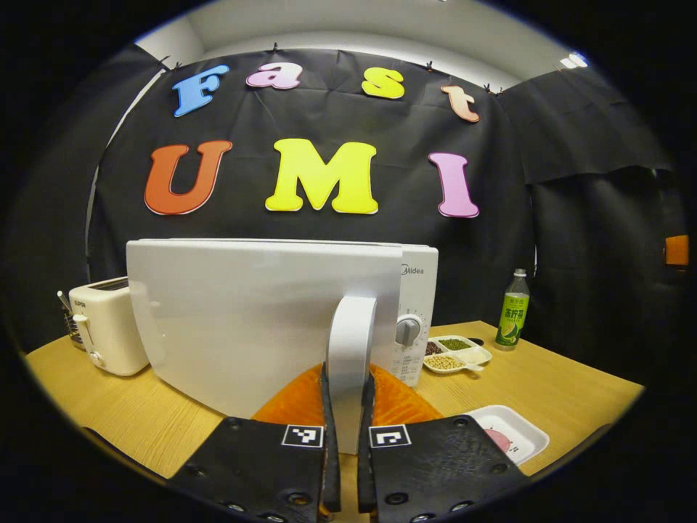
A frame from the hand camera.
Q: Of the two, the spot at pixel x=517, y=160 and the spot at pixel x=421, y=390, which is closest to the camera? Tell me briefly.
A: The spot at pixel x=421, y=390.
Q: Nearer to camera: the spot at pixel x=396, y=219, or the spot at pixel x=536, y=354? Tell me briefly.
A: The spot at pixel x=536, y=354 sits closer.
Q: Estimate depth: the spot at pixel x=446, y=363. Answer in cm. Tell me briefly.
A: Depth: 36.8 cm.
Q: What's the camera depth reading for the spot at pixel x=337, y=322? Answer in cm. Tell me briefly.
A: Around 10.5 cm.
